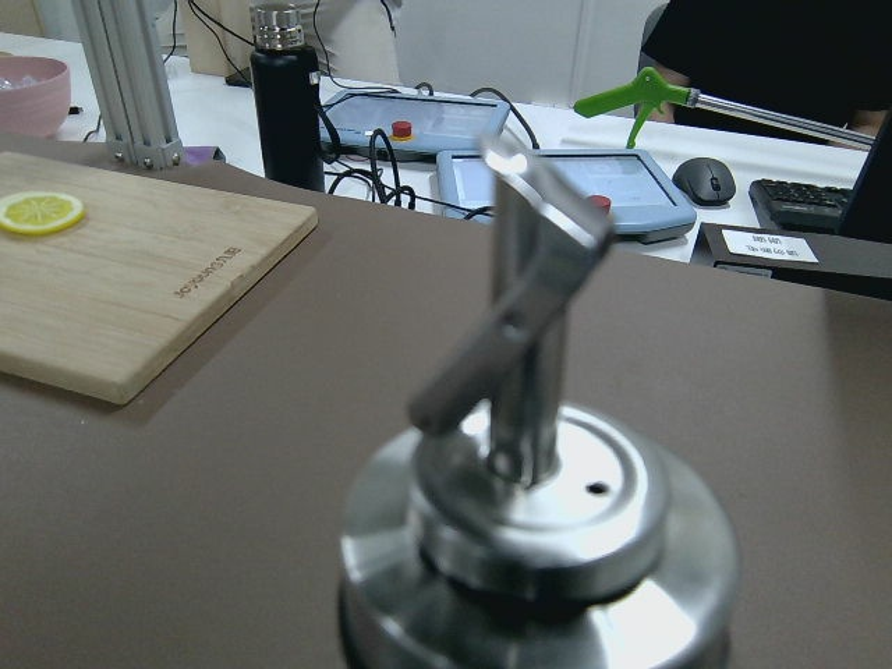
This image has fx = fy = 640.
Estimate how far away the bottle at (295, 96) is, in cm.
70.0
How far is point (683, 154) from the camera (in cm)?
99.8
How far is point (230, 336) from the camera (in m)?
0.419
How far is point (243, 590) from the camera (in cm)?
27.5
